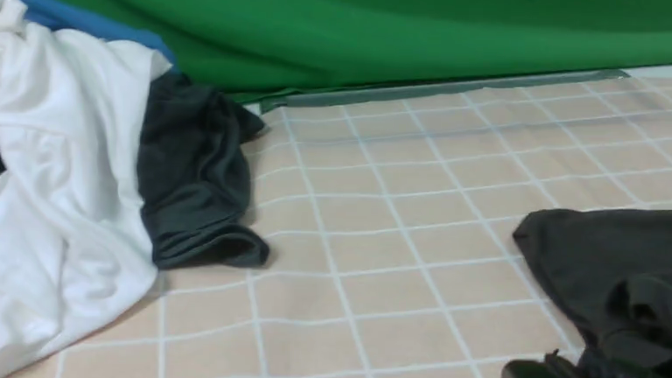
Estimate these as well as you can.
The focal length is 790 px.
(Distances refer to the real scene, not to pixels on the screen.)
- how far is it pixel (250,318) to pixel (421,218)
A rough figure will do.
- Best guess: 13 cm.
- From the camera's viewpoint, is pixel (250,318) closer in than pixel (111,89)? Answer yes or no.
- yes
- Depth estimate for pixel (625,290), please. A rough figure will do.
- Roughly 34 cm from the viewpoint.
